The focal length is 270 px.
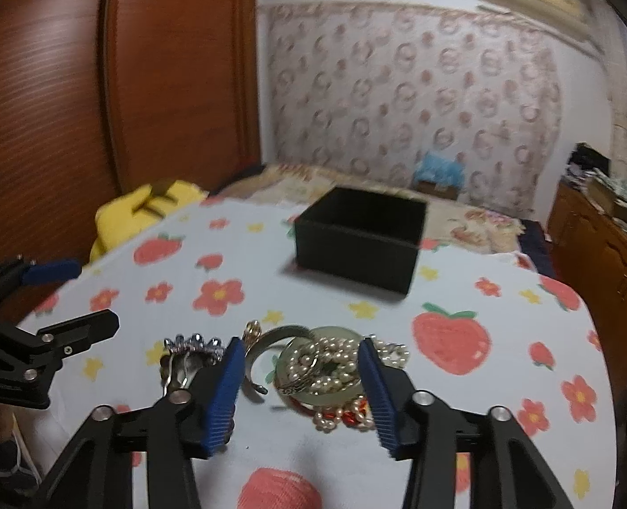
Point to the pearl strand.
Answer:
[339, 360]

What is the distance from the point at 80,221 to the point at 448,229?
1.372m

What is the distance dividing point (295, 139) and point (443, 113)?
123.7cm

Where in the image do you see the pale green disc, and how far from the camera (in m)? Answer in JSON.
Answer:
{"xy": [325, 377], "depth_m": 0.175}

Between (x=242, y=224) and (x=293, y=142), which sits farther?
(x=293, y=142)

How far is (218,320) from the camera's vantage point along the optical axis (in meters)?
0.238

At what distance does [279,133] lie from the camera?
2.248 metres

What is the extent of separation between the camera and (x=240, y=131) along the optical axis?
4.226 ft

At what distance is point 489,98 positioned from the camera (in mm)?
1421

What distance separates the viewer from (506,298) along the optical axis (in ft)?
0.846

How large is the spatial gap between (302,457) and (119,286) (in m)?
0.289

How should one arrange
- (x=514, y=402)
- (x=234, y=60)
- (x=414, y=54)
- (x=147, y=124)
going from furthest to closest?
(x=414, y=54), (x=234, y=60), (x=147, y=124), (x=514, y=402)

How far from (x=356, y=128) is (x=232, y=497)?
221.9 centimetres

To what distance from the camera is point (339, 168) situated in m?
2.199

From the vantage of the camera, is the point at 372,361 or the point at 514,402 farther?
the point at 514,402

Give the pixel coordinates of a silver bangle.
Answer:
[265, 343]

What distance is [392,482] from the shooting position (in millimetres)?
118

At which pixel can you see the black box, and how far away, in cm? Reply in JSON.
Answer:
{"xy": [361, 239], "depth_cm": 25.5}

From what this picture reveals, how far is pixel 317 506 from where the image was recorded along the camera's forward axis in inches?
4.24

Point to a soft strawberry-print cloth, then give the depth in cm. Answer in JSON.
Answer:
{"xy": [459, 333], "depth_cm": 22.0}

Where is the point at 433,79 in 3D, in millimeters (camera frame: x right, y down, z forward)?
(865, -1278, 1546)

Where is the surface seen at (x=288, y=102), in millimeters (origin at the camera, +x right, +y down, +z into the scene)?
(-193, -1293, 2058)
